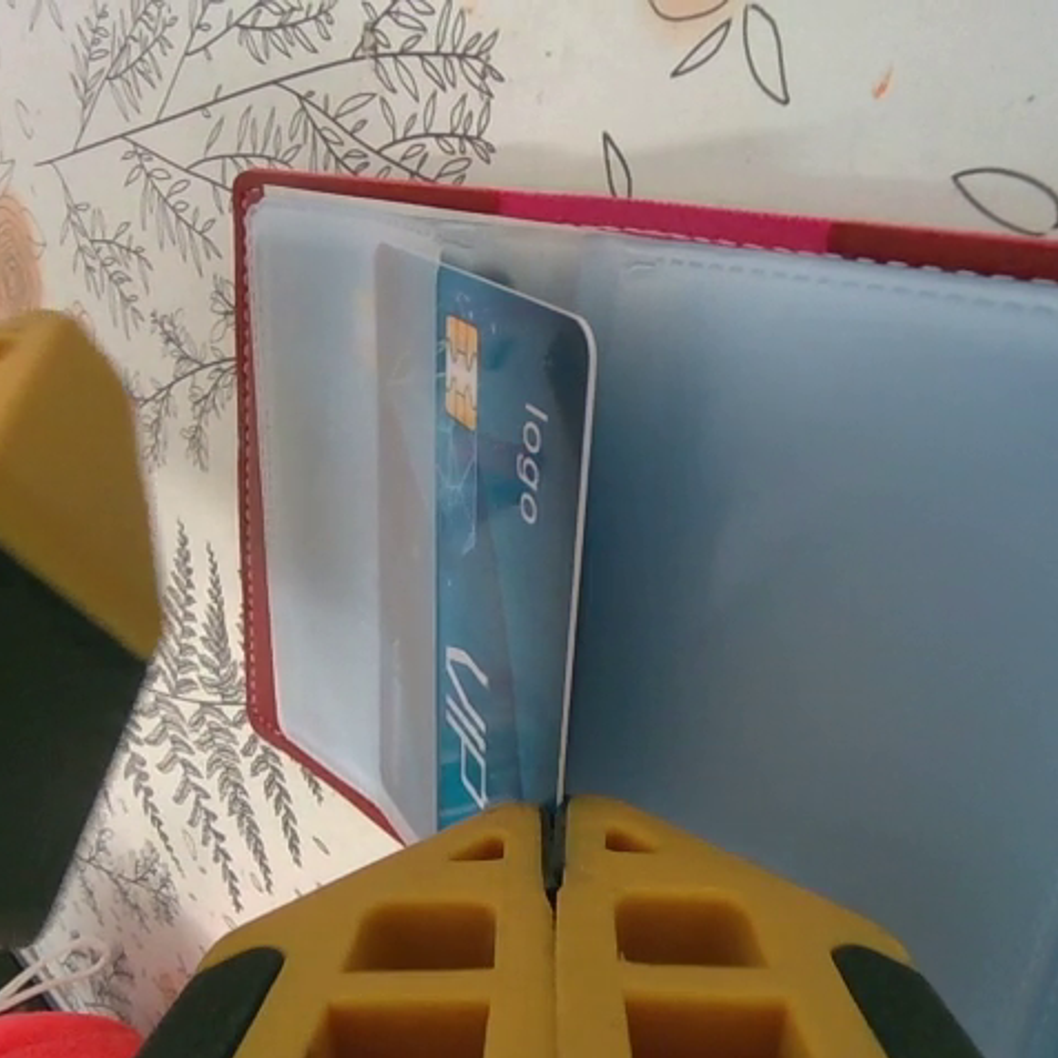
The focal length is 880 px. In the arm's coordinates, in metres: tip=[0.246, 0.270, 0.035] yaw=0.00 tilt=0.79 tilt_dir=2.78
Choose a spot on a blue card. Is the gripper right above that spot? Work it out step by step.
Blue card: at (506, 511)
Spot straight below the gripper: (665, 783)
Error right in the image ≈ -0.016 m
Error up in the image ≈ 0.034 m
Image right, in the arm's axes = (cos(yaw), sin(yaw)) = (cos(0.00), sin(0.00)) = (1.000, 0.000)
Image up, in the arm's axes = (-sin(yaw), cos(yaw)) = (0.000, 1.000)
Move = error right * image right + error up * image up = -0.016 * (1.000, 0.000) + 0.034 * (0.000, 1.000) = (-0.016, 0.034) m
New position = tip + move = (0.246, 0.270) + (-0.016, 0.034) = (0.230, 0.304) m
Length of the move = sqrt((-0.016)^2 + 0.034^2) = 0.038 m
Lined up (within 0.02 m)? 0.038 >= 0.02, so no
